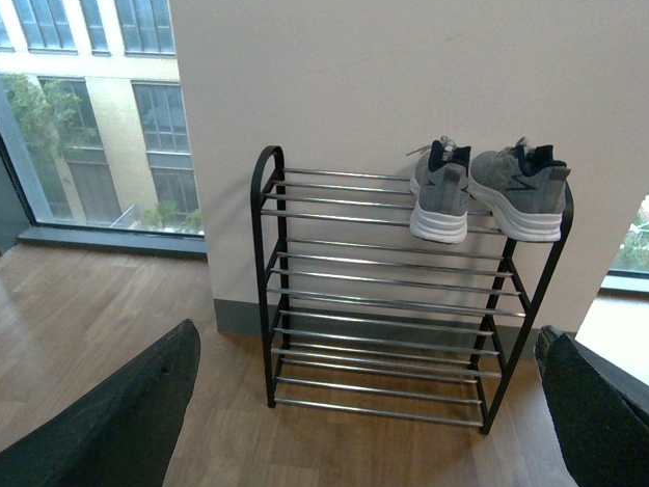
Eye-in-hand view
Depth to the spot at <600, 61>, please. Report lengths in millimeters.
About 619 mm.

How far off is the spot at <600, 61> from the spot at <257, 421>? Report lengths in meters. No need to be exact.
About 0.89 m.

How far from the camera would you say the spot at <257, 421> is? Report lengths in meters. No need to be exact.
About 0.87 m.

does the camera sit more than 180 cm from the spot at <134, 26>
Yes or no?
No.

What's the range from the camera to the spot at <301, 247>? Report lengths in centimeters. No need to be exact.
About 87 cm.

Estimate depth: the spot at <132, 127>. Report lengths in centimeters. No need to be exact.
About 128 cm.

